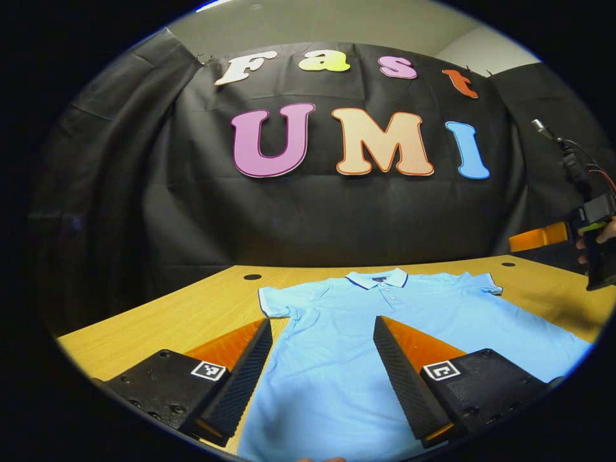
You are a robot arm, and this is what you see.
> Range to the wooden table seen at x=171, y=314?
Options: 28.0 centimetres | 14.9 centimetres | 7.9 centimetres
28.0 centimetres
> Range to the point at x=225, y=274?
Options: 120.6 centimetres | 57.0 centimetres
57.0 centimetres
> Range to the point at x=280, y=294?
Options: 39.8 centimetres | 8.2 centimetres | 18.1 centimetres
39.8 centimetres
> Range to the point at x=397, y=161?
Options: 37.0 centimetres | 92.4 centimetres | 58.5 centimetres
58.5 centimetres
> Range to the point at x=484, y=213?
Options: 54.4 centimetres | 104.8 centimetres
54.4 centimetres
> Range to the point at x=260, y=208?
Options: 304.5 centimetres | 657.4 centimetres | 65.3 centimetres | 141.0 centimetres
65.3 centimetres
